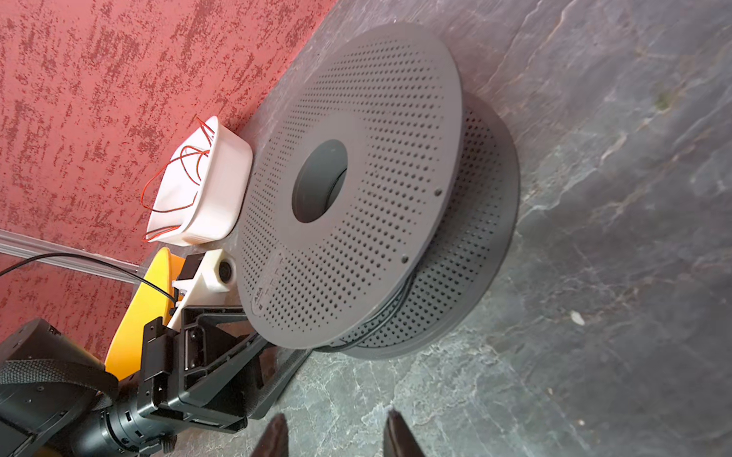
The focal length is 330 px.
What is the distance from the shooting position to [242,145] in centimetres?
45.5

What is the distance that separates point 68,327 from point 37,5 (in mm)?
624

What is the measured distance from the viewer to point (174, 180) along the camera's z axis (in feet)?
1.872

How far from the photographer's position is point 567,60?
201mm

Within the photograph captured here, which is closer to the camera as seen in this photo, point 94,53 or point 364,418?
point 364,418

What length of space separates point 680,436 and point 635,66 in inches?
5.97

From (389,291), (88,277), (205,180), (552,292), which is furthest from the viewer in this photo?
(88,277)

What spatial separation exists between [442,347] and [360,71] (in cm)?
16.8

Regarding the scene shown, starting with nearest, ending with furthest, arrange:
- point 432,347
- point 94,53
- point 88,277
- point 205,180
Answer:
point 432,347 → point 205,180 → point 94,53 → point 88,277

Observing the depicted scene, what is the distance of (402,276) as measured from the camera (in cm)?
14.0

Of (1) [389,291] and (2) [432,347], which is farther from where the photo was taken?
(2) [432,347]

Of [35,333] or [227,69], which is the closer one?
[35,333]

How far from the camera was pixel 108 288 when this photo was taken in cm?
77.8

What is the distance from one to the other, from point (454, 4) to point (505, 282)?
0.715ft

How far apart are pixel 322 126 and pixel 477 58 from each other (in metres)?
0.118

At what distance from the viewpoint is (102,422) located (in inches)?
8.55

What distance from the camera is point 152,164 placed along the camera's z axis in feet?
1.958

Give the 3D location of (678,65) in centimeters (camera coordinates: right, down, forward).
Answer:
(13.7, -6.7, 16.6)

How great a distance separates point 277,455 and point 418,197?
10.6 centimetres

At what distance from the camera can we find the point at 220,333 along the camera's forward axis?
245mm

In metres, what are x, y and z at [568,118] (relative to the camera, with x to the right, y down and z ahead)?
(0.105, -0.054, 0.190)

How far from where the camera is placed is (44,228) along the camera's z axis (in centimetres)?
66.7

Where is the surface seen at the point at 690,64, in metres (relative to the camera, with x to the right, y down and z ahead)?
(0.139, -0.066, 0.163)
